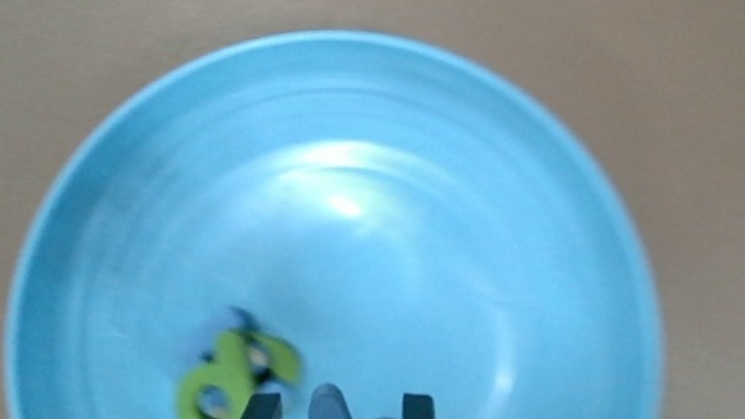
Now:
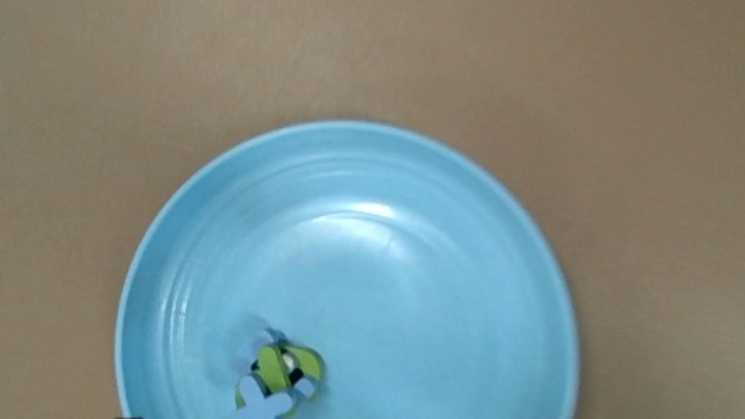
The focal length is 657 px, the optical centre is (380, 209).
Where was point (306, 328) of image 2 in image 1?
[277, 317]
